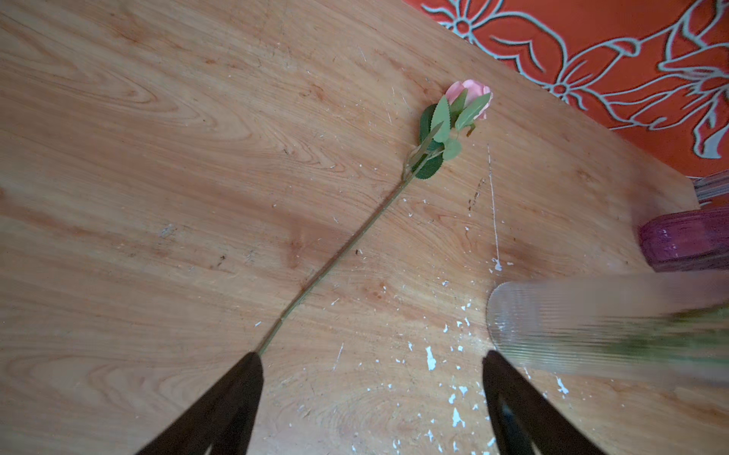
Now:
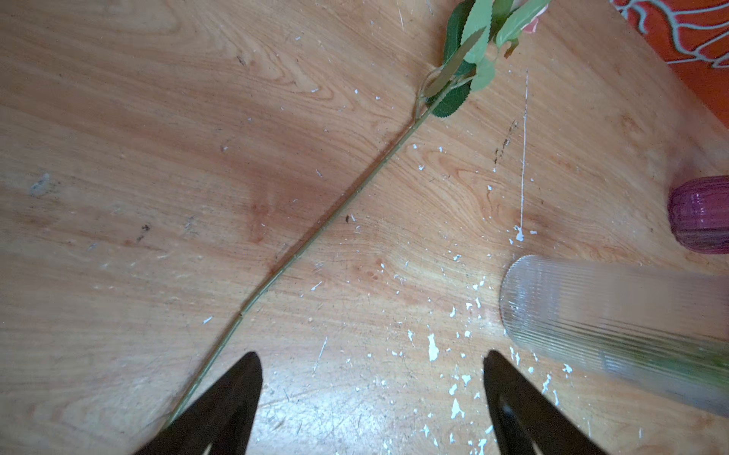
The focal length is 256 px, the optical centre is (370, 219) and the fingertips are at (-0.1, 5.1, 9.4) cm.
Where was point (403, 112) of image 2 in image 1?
[394, 177]
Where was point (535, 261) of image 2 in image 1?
[514, 284]
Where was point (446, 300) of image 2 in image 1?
[439, 318]
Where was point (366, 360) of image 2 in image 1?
[375, 364]
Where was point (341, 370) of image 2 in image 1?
[355, 372]
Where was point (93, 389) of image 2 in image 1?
[181, 369]
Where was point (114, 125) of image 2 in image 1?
[210, 194]
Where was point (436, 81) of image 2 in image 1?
[416, 155]
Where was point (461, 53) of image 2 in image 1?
[431, 136]
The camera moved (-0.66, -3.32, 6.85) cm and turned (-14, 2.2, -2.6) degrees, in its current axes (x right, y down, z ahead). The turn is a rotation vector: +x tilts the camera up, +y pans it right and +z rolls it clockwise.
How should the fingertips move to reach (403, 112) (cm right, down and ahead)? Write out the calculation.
Match in image 1: (394, 177)
Lens distortion: small
With the camera's turn undone = (394, 177) rotated by (14, -2.2, 2.6) degrees = (389, 110)
Shift in x = 389 - 403 = -14 px
Pixels from centre = 389 - 370 = 19 px
Depth = (focal length * move right - pixels from centre * move ahead) / shift = (256 * (-0.66) - 19 * 6.85) / (-14) = (-168.96 - 130.15) / (-14) = -299.11 / (-14) = 21.4 cm
Right of the camera ~ 2.7 cm
Down from the camera ~ -8.4 cm
From the fingertips = (right, down, depth) - fingertips = (2.7, -8.4, 21.4) - (-0.1, 5.1, 9.4) = (2.8, -13.5, 12.0) cm
Between the fingers? no
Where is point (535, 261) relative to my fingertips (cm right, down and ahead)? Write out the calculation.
Match in image 1: (514, 284)
Lens distortion: small
With the camera's turn undone = (514, 284) rotated by (14, -2.2, 2.6) degrees = (495, 225)
Shift in x = 495 - 535 = -40 px
Pixels from centre = 495 - 370 = 125 px
Depth = (focal length * move right - pixels from centre * move ahead) / shift = (256 * (-0.66) - 125 * 6.85) / (-40) = (-168.96 - 856.25) / (-40) = -1025.21 / (-40) = 25.6 cm
Right of the camera ~ 16.5 cm
Down from the camera ~ 3.9 cm
From the fingertips = (right, down, depth) - fingertips = (16.5, 3.9, 25.6) - (-0.1, 5.1, 9.4) = (16.6, -1.2, 16.2) cm
Between the fingers? no
